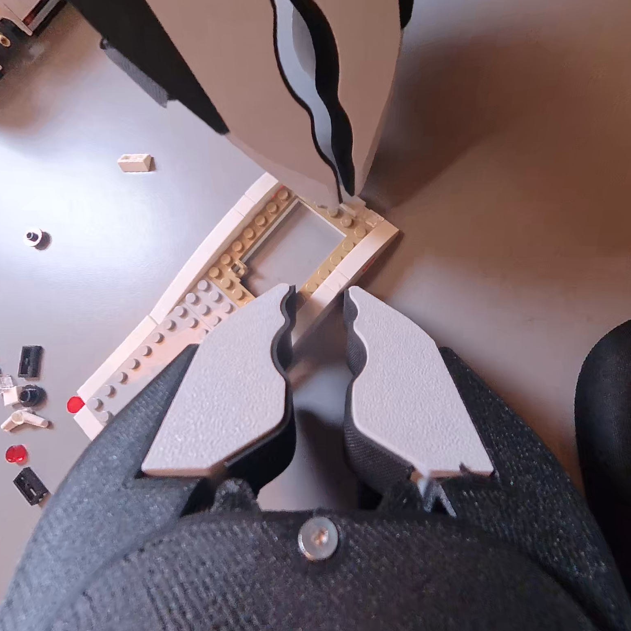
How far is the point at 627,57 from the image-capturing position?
5.61 inches

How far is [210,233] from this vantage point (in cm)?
15.4

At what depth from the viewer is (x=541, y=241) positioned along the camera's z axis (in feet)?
0.448

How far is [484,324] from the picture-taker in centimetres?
13.5

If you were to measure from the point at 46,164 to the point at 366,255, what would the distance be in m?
0.195

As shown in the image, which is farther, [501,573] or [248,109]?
[248,109]

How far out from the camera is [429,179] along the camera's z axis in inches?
5.91

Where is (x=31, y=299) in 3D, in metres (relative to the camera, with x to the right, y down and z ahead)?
(-0.151, -0.008, 0.178)

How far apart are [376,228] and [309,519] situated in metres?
0.119

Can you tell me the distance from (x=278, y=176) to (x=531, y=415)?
0.433 feet

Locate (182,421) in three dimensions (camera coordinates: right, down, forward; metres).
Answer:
(-0.029, 0.023, 0.073)

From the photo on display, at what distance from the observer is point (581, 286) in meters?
0.131

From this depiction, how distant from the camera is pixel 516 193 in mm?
142

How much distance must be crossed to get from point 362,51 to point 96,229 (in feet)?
0.518

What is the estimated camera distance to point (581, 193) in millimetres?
137

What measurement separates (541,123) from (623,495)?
150mm

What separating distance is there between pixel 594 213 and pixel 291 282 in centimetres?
13.2

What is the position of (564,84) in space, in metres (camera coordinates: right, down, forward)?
(0.113, -0.105, 0.146)

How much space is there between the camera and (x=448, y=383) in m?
0.082

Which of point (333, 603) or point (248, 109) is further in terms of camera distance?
point (248, 109)
